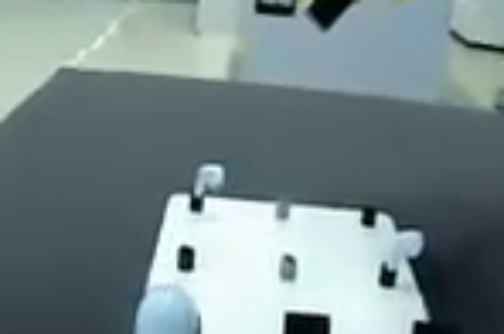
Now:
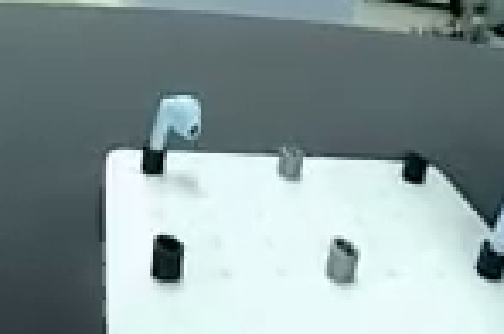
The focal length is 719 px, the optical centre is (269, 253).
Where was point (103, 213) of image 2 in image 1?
[158, 235]
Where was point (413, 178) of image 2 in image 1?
[366, 222]
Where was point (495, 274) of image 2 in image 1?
[389, 283]
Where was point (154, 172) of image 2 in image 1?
[196, 209]
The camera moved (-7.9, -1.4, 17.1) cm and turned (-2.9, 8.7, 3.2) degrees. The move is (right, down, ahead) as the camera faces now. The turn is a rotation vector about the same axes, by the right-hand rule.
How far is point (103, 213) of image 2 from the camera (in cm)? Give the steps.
Match in image 1: (158, 235)
Lens distortion: small
With the camera's turn undone = (158, 235) rotated by (2.9, -8.7, -3.2) degrees = (40, 207)
Disparity in x = 40 - 103 = -63 px
Pixels from centre = 40 - 269 = -229 px
Depth = (focal length * move right - pixels from centre * move ahead) / disparity = (719 * (-7.9) - (-229) * 17.1) / (-63) = (-5680.1 - (-3915.9)) / (-63) = -1764.2 / (-63) = 28.0 cm
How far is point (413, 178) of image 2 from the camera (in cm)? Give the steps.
Match in image 1: (366, 222)
Lens distortion: small
With the camera's turn undone = (366, 222) rotated by (2.9, -8.7, -3.2) degrees = (254, 184)
Disparity in x = 254 - 413 = -159 px
Pixels from centre = 254 - 269 = -15 px
Depth = (focal length * move right - pixels from centre * move ahead) / disparity = (719 * (-7.9) - (-15) * 17.1) / (-159) = (-5680.1 - (-256.5)) / (-159) = -5423.6 / (-159) = 34.1 cm
